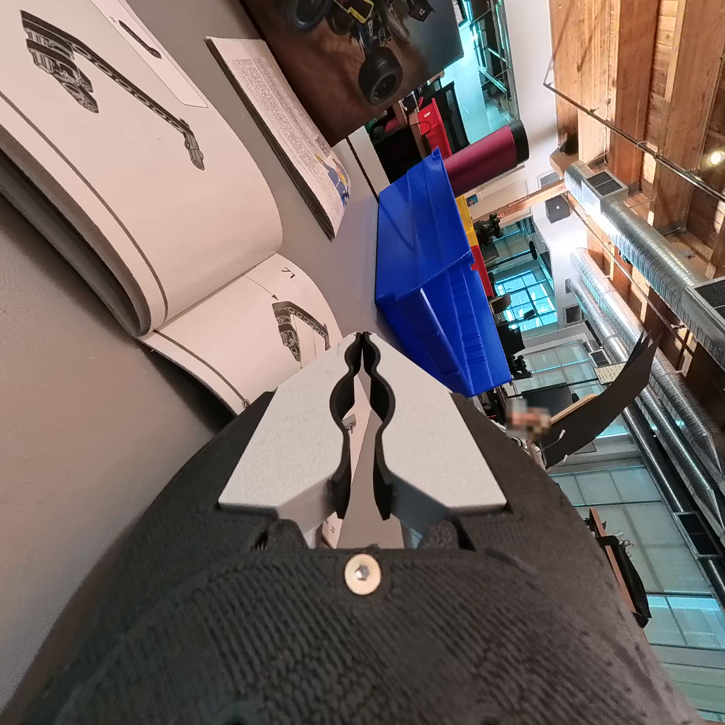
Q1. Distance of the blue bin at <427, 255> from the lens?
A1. Approx. 302 millimeters

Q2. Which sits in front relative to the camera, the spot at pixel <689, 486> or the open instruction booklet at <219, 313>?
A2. The open instruction booklet at <219, 313>

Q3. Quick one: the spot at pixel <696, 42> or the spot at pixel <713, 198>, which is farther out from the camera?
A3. The spot at pixel <713, 198>

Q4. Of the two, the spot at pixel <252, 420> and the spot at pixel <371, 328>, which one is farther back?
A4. The spot at pixel <371, 328>

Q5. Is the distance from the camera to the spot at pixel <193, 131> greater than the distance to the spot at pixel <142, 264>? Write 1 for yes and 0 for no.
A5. 1

